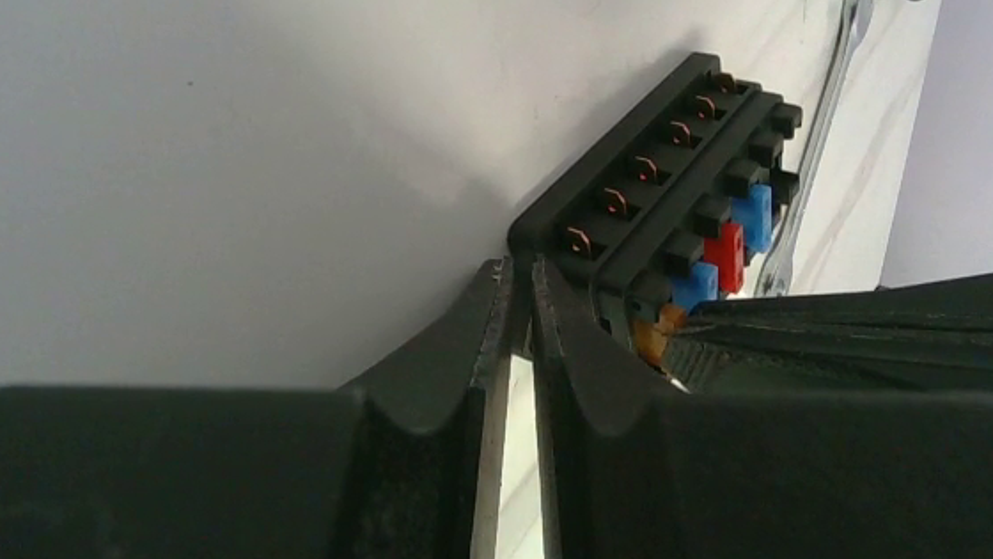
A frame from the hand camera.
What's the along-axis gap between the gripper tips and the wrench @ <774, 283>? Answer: Roughly 3 inches.
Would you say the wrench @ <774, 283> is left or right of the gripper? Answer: The answer is right.
